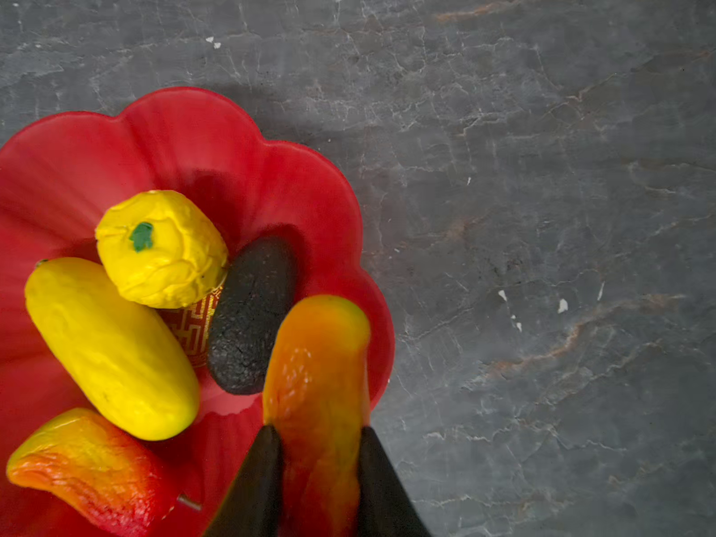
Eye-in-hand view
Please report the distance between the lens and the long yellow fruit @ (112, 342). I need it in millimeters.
The depth is 157 mm.
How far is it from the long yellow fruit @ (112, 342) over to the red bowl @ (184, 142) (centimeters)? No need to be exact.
It's about 12 cm.
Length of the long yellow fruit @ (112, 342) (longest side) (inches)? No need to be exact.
Roughly 5 in at its longest.
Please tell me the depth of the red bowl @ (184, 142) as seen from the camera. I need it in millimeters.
Maybe 191 mm.
